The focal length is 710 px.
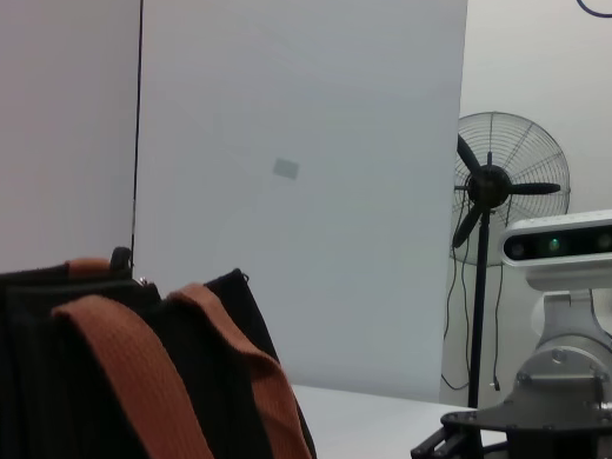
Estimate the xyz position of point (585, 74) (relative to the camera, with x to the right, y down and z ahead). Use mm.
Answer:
(913, -506, 2351)

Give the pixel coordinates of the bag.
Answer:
(55, 410)

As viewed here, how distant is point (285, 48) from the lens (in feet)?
2.816

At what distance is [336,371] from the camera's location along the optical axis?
87.5 centimetres

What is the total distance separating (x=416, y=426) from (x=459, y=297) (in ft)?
5.911

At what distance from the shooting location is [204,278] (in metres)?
0.900

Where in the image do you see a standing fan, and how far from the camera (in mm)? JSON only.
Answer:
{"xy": [492, 186], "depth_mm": 2477}

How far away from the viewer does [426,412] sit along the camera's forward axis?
79.5 centimetres

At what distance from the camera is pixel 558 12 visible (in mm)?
2351

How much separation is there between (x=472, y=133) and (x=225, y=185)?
1737 millimetres

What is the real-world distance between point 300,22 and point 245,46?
0.238 feet

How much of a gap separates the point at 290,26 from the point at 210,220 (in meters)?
0.254

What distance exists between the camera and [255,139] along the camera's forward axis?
2.866 ft

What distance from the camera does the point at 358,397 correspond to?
33.05 inches

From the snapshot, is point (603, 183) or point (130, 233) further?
point (603, 183)

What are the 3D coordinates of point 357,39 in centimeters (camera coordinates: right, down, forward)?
(6.0, -22.2, 84.0)

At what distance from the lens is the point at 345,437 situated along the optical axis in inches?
27.77

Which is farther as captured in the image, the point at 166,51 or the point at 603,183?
the point at 603,183
